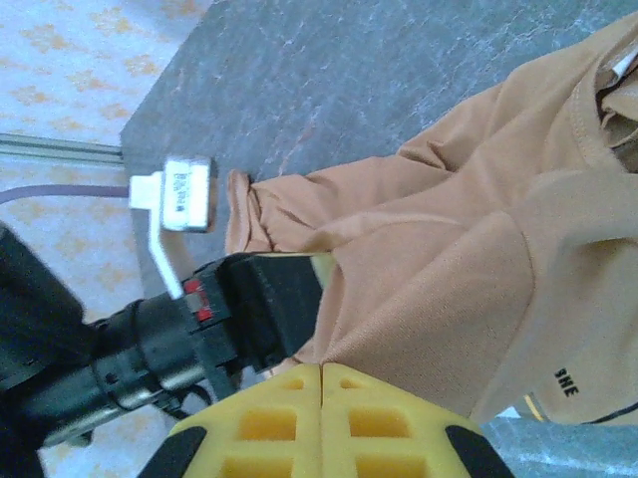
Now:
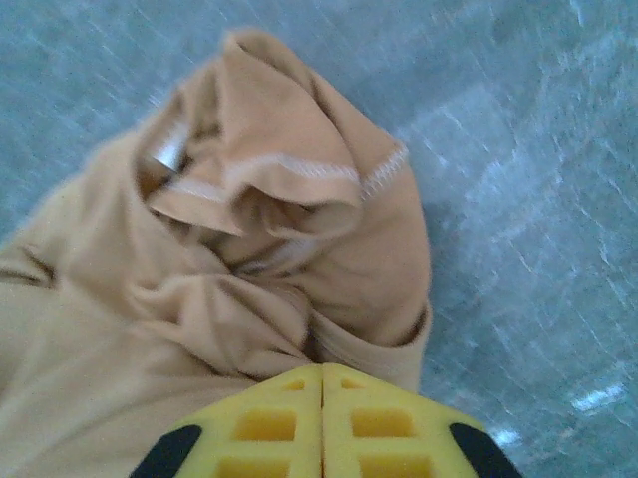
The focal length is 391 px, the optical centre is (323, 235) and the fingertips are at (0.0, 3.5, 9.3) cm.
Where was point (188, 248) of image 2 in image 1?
[606, 149]
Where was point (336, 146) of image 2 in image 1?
out of view
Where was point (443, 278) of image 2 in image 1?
out of view
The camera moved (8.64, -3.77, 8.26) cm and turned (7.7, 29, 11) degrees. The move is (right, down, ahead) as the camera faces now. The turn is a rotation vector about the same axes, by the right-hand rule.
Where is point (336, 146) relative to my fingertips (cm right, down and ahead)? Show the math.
In image 1: out of view, so can't triangulate
Depth ≈ 14.0 cm
Right of the camera = (x − centre x) × depth / focal length = (336 − 323) × 14.0 / 391 = 0.5 cm
Down from the camera = (y − centre y) × depth / focal length = (146 − 235) × 14.0 / 391 = -3.2 cm
Offset = (right, down, depth) − fingertips = (0.5, -3.2, 14.0) − (0.0, 3.5, 9.3) = (0.5, -6.7, 4.7) cm
Between the fingers? no
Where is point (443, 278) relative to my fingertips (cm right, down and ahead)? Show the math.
In image 1: out of view, so can't triangulate
Depth ≈ 17.1 cm
Right of the camera = (x − centre x) × depth / focal length = (443 − 323) × 17.1 / 391 = 5.2 cm
Down from the camera = (y − centre y) × depth / focal length = (278 − 235) × 17.1 / 391 = 1.9 cm
Offset = (right, down, depth) − fingertips = (5.2, 1.9, 17.1) − (0.0, 3.5, 9.3) = (5.2, -1.6, 7.8) cm
Between the fingers? no
